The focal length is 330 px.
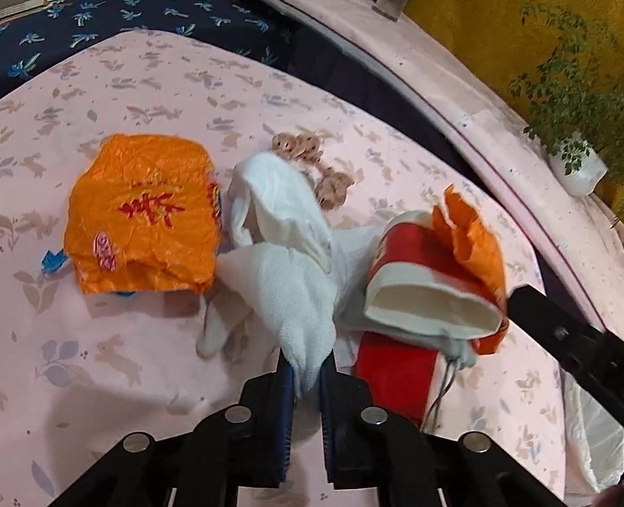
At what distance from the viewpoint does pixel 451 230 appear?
0.175 meters

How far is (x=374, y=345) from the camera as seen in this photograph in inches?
7.51

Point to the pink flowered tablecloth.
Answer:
[7,345]

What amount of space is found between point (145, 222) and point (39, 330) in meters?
0.088

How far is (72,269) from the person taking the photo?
15.5 centimetres

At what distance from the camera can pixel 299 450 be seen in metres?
0.157

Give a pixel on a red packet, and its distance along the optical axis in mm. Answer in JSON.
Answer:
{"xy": [392, 372], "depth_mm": 174}

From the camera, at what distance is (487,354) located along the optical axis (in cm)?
25.7

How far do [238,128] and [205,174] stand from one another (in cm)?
10.4

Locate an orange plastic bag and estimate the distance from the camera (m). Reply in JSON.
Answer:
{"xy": [143, 220], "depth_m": 0.136}

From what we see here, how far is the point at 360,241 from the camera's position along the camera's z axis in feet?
0.811

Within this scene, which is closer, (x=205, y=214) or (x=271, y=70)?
(x=205, y=214)

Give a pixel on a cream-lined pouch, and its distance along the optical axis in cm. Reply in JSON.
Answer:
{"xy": [425, 302], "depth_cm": 17.3}

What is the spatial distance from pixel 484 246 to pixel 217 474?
15.8cm

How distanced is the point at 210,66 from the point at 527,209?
48.3cm

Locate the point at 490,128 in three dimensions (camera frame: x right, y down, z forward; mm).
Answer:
(352, -249, 559)

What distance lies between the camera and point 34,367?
0.387 feet

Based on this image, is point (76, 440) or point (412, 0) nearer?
point (76, 440)

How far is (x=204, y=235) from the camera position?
0.151 metres

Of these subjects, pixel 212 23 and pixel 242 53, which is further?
pixel 242 53

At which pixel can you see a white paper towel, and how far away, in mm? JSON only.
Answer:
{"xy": [295, 291], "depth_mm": 128}

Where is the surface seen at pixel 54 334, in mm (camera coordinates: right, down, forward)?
(-134, 41, 132)
